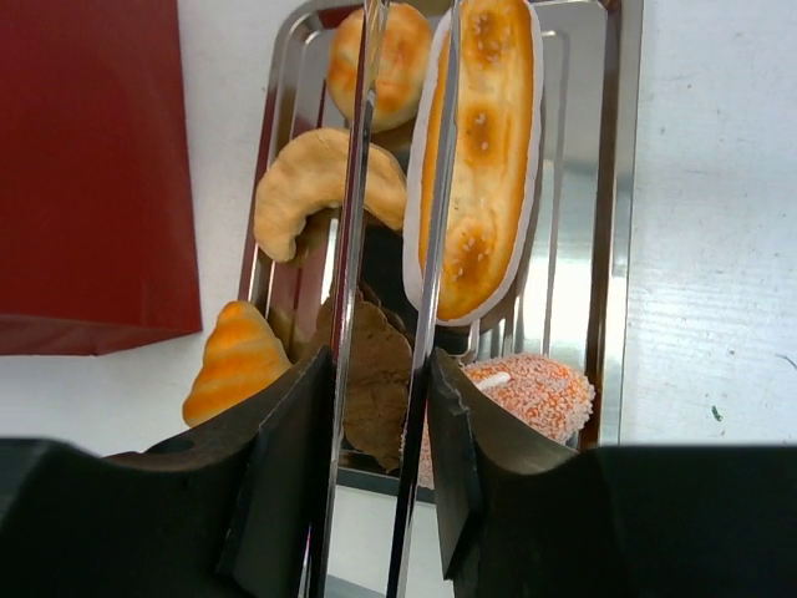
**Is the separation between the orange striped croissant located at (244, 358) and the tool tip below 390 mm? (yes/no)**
yes

